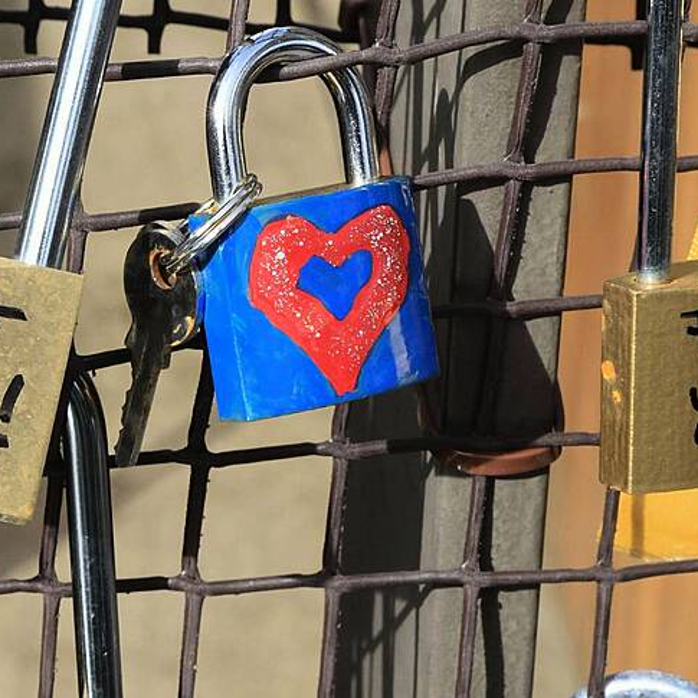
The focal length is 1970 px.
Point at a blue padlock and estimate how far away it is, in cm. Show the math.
Location: (308, 261)
Endpoints: (279, 28), (325, 405)
Apparent span = √((325 − 279)² + (405 − 28)²) = 380 px
Physical span ≈ 7.0 cm
Depth = focal length × physical span ÷ apparent span = 1970 × 7.0 ÷ 380 = 36.3 cm
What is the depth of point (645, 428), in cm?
35.4
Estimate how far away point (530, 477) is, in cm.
43.5
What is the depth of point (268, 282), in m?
0.359
